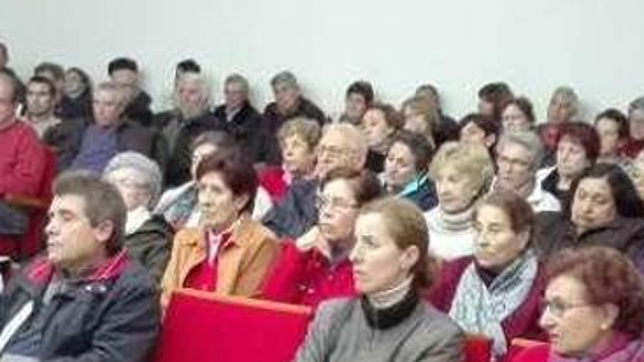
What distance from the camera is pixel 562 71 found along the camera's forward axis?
8257mm

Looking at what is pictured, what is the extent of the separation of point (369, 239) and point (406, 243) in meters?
0.09

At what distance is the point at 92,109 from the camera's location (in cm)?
893

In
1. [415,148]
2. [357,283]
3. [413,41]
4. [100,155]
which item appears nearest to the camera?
[357,283]

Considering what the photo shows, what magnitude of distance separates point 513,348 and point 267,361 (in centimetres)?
63

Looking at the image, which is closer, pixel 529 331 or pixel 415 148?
pixel 529 331

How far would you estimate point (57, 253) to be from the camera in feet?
10.7

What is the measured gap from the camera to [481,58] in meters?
8.49

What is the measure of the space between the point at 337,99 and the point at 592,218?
16.8 feet

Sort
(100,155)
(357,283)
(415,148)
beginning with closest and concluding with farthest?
(357,283)
(415,148)
(100,155)

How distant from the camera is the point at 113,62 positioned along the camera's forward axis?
9.41m

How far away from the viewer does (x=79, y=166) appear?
739 cm

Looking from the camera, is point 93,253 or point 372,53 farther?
point 372,53

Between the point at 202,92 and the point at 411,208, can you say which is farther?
the point at 202,92

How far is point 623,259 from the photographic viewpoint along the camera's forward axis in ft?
8.68

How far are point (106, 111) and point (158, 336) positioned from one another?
4.41 meters

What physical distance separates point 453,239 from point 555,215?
0.53 metres

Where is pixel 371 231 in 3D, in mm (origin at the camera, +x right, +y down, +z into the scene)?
(111, 114, 3002)

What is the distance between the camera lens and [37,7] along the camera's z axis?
10.0 meters

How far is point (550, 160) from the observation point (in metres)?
7.22

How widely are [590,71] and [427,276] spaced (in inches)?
212

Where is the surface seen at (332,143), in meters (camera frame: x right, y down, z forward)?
(0.04, -0.14, 4.88)

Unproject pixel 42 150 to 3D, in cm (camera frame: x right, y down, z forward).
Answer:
(-135, -15, 640)
